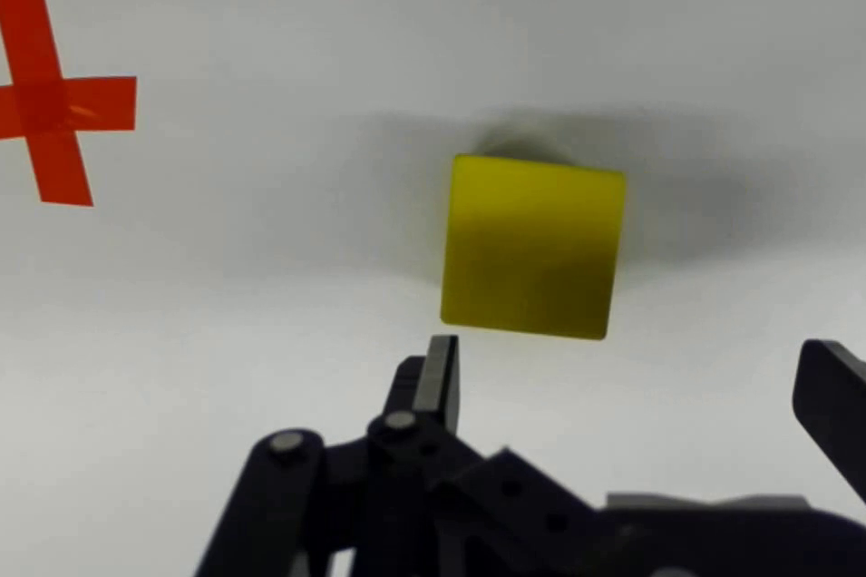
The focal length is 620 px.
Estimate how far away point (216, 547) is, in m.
0.083
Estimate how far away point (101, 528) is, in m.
0.248
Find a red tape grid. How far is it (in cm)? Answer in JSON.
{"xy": [47, 106], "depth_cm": 22.2}
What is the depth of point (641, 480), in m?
0.245
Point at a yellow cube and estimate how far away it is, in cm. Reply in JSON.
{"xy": [535, 212], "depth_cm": 17.8}
